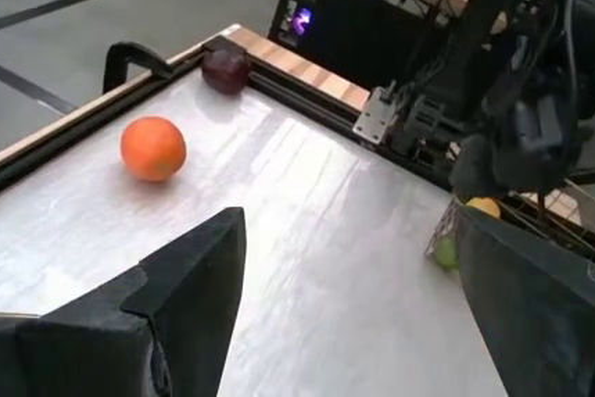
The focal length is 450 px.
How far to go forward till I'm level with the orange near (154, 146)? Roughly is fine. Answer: Roughly 37 cm.
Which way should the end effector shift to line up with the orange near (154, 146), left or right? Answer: From what I can see, left.
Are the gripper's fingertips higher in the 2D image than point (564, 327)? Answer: Yes.
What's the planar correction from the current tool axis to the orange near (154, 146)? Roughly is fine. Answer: Move 18 cm left and 11 cm down.
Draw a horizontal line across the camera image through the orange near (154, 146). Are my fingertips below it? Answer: Yes.
